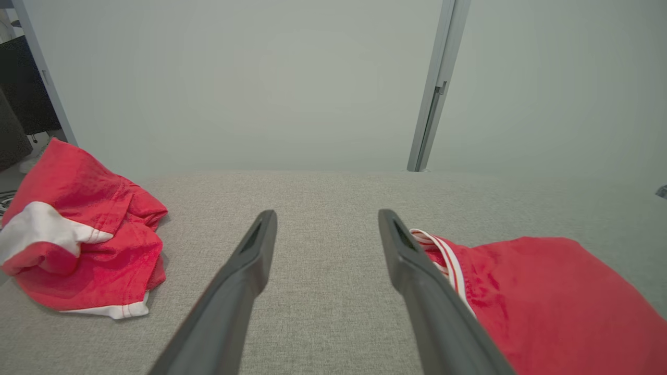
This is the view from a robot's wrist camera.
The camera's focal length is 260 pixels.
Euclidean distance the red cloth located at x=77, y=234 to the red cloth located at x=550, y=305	0.40 metres
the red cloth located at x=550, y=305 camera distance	0.20 metres
